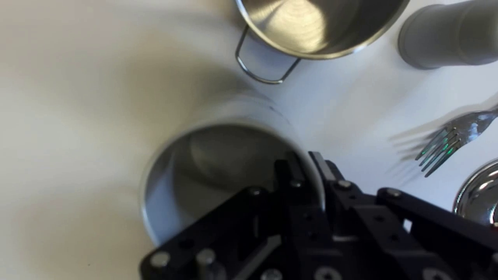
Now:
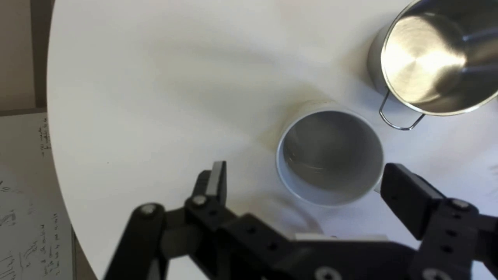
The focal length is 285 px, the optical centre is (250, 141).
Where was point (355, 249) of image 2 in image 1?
on the gripper
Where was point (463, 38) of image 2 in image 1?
out of view
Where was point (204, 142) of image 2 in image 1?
[15, 110]
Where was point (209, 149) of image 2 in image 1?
[23, 119]
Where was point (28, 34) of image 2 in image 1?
out of view
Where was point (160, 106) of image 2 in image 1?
out of view
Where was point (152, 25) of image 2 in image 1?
out of view
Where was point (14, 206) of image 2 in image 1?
out of view
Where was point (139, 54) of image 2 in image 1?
out of view
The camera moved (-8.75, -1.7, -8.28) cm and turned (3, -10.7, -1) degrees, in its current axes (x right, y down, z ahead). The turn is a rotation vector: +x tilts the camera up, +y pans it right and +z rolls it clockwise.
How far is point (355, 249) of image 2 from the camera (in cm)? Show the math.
Match in image 1: it moves with the camera, so can't triangulate
Depth ~ 9.3 cm
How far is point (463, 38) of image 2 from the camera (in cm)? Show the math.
Match in image 1: out of view, so can't triangulate
Depth ~ 26.5 cm
